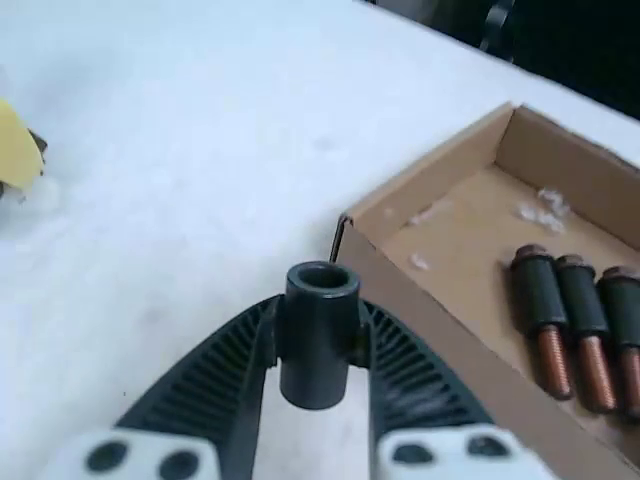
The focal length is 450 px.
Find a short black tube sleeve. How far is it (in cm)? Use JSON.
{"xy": [317, 354], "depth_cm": 12.2}
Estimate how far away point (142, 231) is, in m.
0.230
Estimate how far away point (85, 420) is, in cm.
16.6
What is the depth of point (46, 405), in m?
0.168
